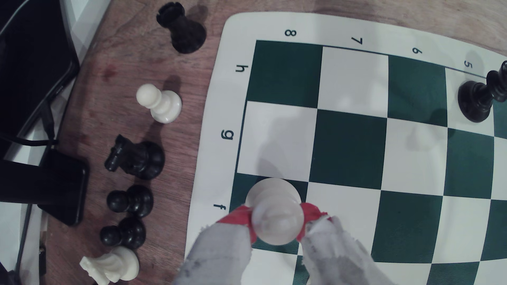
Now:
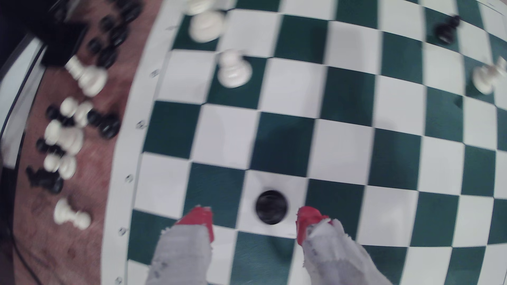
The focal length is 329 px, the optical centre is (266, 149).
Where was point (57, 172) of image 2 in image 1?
out of view
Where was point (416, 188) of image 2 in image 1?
out of view
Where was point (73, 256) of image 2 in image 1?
out of view
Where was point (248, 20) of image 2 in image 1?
[342, 212]
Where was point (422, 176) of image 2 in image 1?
out of view
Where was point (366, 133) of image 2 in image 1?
out of view
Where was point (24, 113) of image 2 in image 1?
[40, 249]
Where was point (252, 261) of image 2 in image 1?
out of view
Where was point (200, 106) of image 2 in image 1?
out of view
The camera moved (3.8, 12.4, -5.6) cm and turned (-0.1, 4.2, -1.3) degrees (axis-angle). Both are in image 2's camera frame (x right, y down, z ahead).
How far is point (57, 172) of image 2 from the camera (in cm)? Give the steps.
Same point in image 1: out of view, so can't triangulate
Estimated depth ≈ 20.2 cm
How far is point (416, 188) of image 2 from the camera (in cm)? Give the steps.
Same point in image 1: out of view, so can't triangulate
Estimated depth ≈ 19.2 cm
